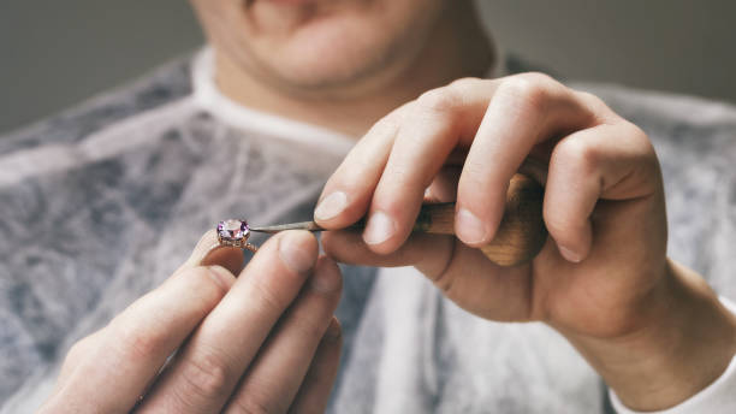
Input: What's the distance from my viewpoint to the jeweler's tool at (508, 236)?
Output: ~310 millimeters.
Input: I'm wondering whether the jeweler's tool at (508, 236) is less wide than 10 millimeters.
Output: No.
